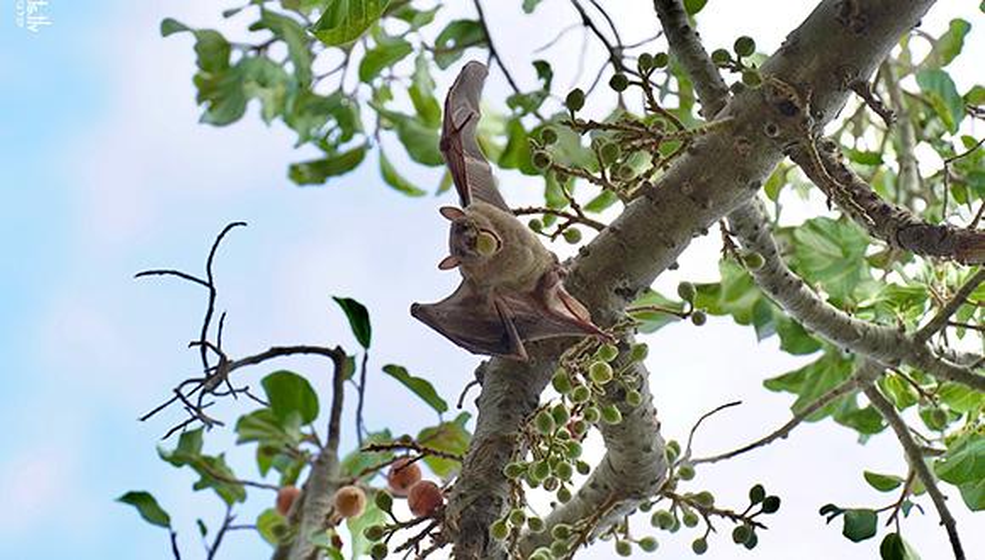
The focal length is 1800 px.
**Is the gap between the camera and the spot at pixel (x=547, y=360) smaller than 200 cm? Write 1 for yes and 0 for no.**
1

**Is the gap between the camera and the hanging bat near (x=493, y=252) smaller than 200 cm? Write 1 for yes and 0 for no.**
1

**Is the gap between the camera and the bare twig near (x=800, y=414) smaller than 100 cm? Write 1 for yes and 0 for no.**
0

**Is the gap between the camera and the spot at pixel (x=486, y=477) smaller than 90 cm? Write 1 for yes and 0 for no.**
0

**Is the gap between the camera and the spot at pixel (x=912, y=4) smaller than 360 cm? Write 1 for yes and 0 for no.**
1

